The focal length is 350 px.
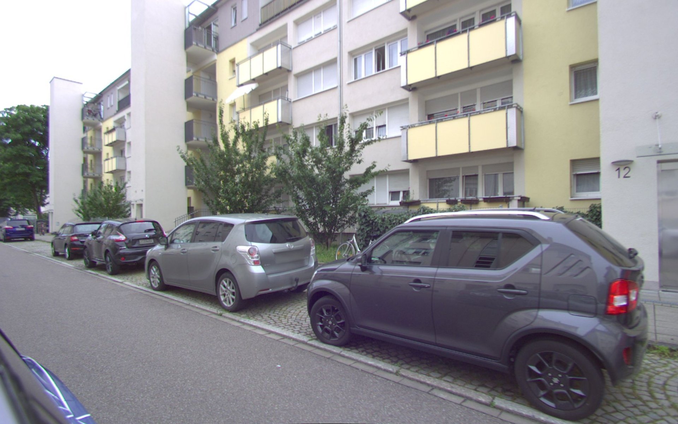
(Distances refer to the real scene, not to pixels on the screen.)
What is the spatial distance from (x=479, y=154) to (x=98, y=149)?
136ft

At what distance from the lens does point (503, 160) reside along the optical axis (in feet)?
40.0

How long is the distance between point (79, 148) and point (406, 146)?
132 ft

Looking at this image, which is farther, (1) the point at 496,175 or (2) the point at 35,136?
(2) the point at 35,136

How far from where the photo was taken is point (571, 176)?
10.4 metres

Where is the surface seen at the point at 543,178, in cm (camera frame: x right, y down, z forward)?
(646, -97, 1086)

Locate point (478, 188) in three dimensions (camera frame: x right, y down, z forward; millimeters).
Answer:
(5271, -774, 12824)

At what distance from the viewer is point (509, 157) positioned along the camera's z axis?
12038 millimetres

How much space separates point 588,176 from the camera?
10430 mm

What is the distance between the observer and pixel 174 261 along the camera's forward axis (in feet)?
23.2

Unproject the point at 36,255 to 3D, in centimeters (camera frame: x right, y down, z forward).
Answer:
(-1364, 198, 1618)

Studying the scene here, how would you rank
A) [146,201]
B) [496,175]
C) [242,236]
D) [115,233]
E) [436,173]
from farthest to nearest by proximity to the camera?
[146,201] > [436,173] > [496,175] > [115,233] > [242,236]

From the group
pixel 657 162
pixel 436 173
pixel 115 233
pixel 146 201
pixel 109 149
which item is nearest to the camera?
pixel 657 162

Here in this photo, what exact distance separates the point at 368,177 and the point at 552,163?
5.97 metres

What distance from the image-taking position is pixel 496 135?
36.1 ft

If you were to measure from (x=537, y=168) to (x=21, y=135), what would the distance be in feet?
188

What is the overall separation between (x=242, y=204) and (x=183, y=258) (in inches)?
347

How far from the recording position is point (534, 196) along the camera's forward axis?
11.0m

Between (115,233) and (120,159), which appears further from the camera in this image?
(120,159)

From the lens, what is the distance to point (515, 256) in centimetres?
294

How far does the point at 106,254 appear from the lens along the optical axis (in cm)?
1002

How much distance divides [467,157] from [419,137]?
1.83m
